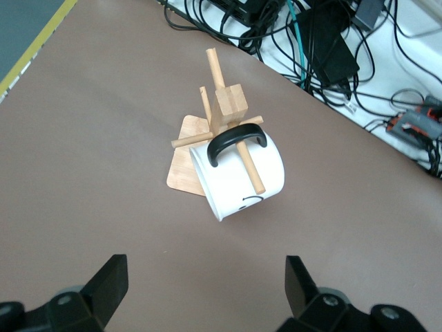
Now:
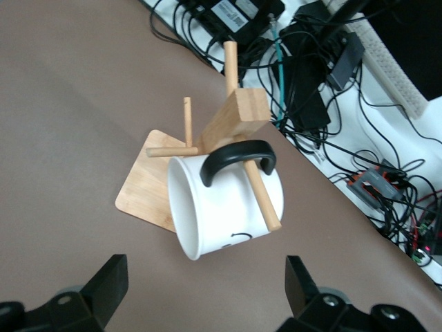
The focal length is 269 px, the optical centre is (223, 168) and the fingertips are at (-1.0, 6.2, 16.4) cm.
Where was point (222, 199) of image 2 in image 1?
[227, 173]
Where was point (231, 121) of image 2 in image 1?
[219, 115]
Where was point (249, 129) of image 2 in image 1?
[236, 117]
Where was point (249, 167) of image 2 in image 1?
[239, 147]
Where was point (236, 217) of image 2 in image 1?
[241, 185]
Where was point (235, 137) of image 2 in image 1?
[228, 125]
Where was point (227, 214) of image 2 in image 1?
[233, 184]
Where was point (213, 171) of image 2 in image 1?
[214, 155]
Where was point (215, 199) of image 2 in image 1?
[222, 175]
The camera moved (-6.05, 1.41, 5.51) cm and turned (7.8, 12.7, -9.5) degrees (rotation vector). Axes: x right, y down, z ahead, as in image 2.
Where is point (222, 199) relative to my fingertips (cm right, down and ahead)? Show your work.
In image 1: (227, 173)
Lens distortion: small
With the camera's turn undone = (227, 173) rotated by (-7.8, -12.7, 9.5) degrees = (162, 206)
Parallax in x = 162 - 222 = -60 px
Pixels from centre = 162 - 223 = -61 px
Depth = (focal length · move right - pixels from centre · move ahead) / parallax = (269 · (-6.05) - (-61) · 5.51) / (-60) = (-1627.45 - (-336.11)) / (-60) = -1291.34 / (-60) = 21.5 cm
Right of the camera = (x - centre x) · depth / focal length = (222 - 223) · 21.5 / 269 = -0.1 cm
Down from the camera = (y - centre y) · depth / focal length = (199 - 168) · 21.5 / 269 = 2.5 cm
From the fingertips = (right, down, depth) - fingertips = (-0.1, 2.5, 21.5) - (-1.0, 6.2, 16.4) = (0.9, -3.7, 5.1) cm
Between the fingers? no
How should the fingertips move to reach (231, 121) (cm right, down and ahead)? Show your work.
In image 1: (219, 115)
Lens distortion: small
With the camera's turn undone = (219, 115) rotated by (-7.8, -12.7, 9.5) degrees = (165, 146)
Parallax in x = 165 - 231 = -66 px
Pixels from centre = 165 - 223 = -58 px
Depth = (focal length · move right - pixels from centre · move ahead) / parallax = (269 · (-6.05) - (-58) · 5.51) / (-66) = (-1627.45 - (-319.58)) / (-66) = -1307.87 / (-66) = 19.8 cm
Right of the camera = (x - centre x) · depth / focal length = (231 - 223) · 19.8 / 269 = 0.6 cm
Down from the camera = (y - centre y) · depth / focal length = (121 - 168) · 19.8 / 269 = -3.5 cm
From the fingertips = (right, down, depth) - fingertips = (0.6, -3.5, 19.8) - (-1.0, 6.2, 16.4) = (1.6, -9.7, 3.4) cm
Between the fingers? no
